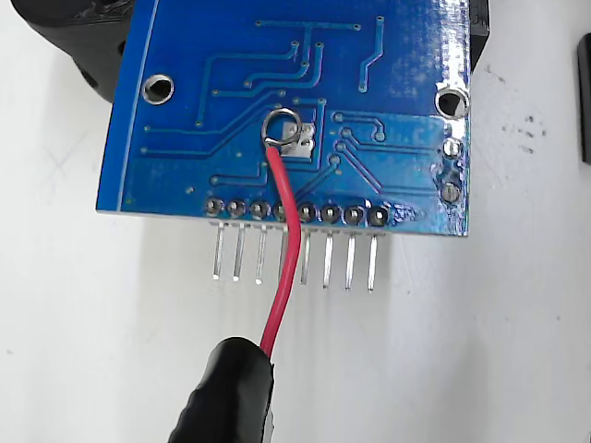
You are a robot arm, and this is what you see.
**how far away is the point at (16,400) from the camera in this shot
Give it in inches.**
I'd estimate 8.6 in.

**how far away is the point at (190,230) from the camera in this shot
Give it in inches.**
I'd estimate 8.8 in.

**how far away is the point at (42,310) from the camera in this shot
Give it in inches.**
I'd estimate 8.8 in.

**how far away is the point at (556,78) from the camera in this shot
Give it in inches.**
I'd estimate 8.8 in.

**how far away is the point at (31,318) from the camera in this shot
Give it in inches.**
I'd estimate 8.8 in.

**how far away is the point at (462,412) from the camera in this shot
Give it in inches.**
I'd estimate 8.1 in.

